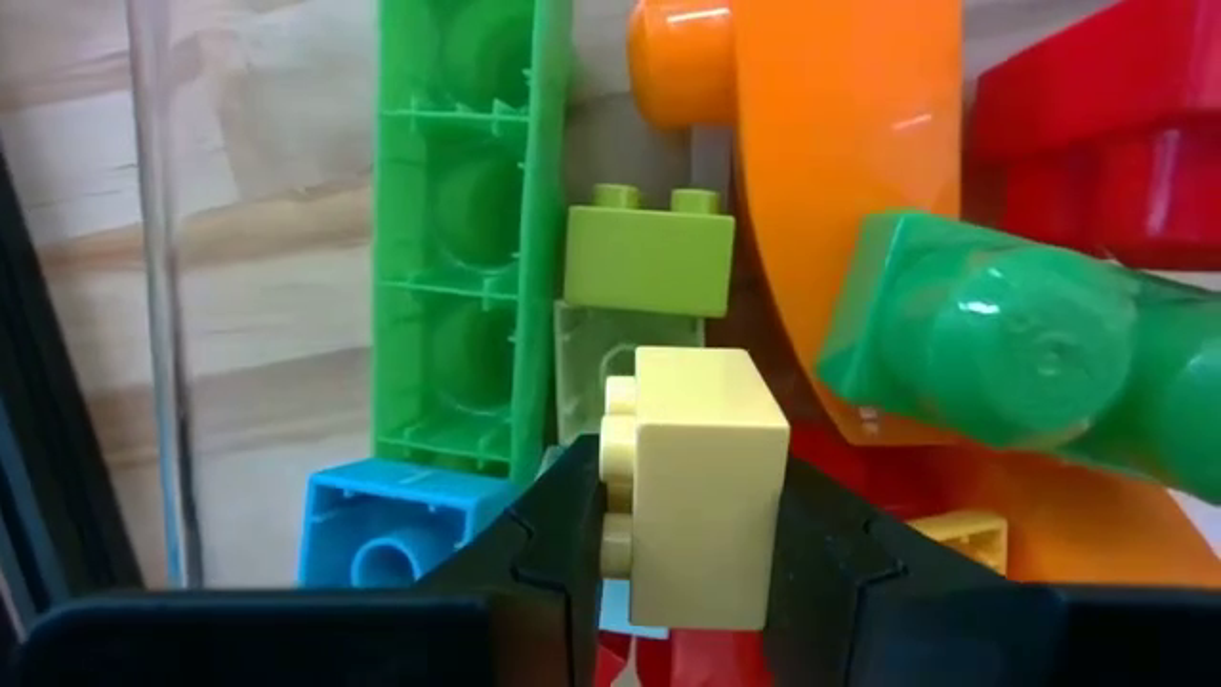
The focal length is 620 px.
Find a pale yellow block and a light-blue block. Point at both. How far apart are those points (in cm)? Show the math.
Pale yellow block: pixel (710, 418), depth ≈ 8.1 cm
Light-blue block: pixel (395, 514), depth ≈ 11.3 cm
Difference across the image ≈ 5.7 cm
Depth difference = 11.3 - 8.1 = 3.2 cm
Straight-line distance = √(difference across the image² + depth difference²) = √(5.7² + 3.2²) = 6.5 cm
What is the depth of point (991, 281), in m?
0.080
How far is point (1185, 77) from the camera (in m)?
0.080
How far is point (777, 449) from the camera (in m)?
0.081
